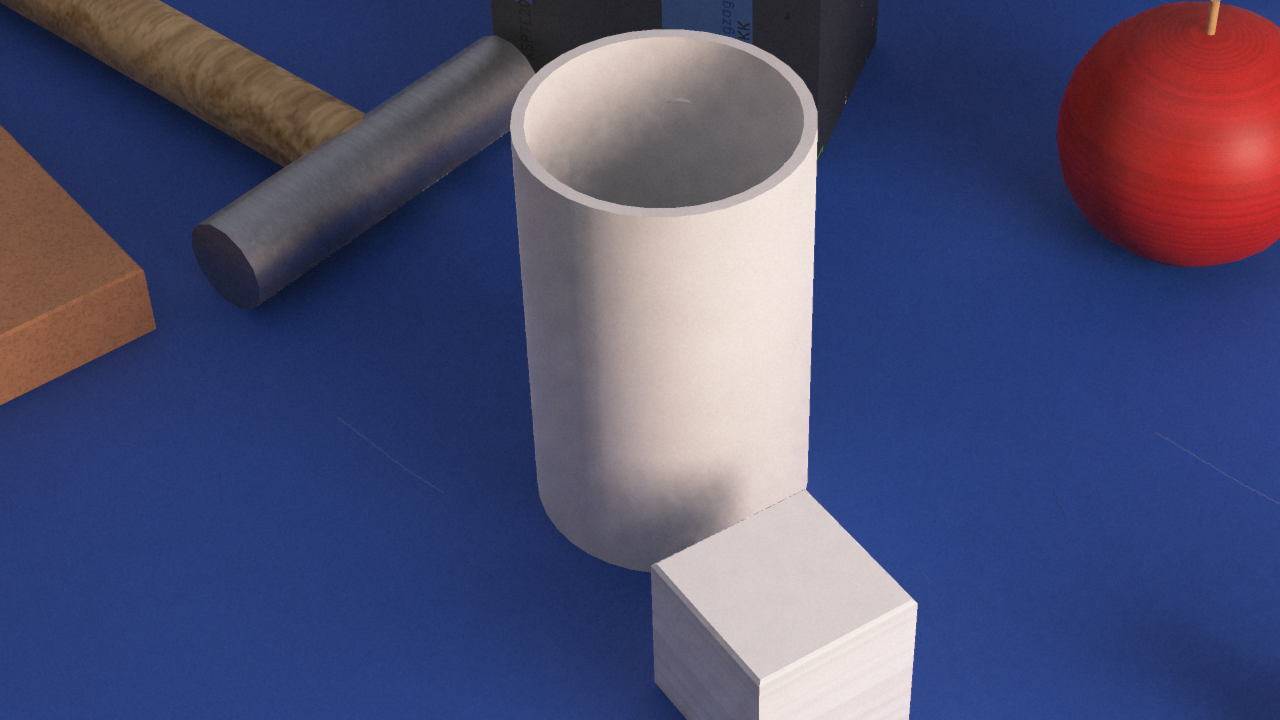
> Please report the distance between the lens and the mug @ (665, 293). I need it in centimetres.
53.5 centimeters or so.
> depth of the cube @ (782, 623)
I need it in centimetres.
The cube @ (782, 623) sits about 52.9 centimeters away.
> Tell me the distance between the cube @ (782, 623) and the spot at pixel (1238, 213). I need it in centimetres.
Just about 18.7 centimeters.
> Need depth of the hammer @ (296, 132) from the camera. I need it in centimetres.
Maybe 69.2 centimeters.
